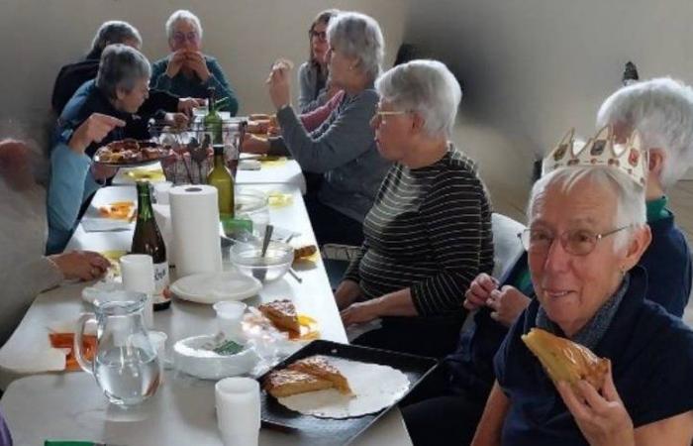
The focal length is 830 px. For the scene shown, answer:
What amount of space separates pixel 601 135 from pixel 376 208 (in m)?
1.08

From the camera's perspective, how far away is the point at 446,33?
18.4 feet

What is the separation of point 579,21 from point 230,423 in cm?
501

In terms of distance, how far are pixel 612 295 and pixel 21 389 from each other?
1.03m

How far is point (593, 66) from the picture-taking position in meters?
5.70

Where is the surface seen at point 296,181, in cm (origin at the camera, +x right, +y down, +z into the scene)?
(-19, -15, 312)

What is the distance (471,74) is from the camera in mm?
5512

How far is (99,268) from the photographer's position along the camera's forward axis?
1.98 m

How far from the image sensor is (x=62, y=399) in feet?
4.65

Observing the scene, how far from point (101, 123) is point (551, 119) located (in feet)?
12.2

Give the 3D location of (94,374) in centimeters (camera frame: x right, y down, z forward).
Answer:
(-42, 25, 139)

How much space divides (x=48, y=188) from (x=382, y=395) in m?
1.31

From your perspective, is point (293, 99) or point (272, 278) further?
point (293, 99)

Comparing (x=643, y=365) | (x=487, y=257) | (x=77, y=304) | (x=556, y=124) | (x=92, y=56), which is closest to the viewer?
(x=643, y=365)

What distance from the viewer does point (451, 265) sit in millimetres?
2197

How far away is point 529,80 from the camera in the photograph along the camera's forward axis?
5.59m

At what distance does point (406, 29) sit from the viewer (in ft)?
18.9

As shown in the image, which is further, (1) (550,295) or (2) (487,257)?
(2) (487,257)

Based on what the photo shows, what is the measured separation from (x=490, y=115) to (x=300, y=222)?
331 cm

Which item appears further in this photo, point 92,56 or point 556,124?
point 556,124

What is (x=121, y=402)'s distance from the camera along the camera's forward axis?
1.39 meters

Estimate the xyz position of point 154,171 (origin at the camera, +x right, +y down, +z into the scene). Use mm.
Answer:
(-755, -201, 3281)

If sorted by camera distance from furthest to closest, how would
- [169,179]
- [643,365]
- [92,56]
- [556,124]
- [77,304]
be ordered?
[556,124] → [92,56] → [169,179] → [77,304] → [643,365]
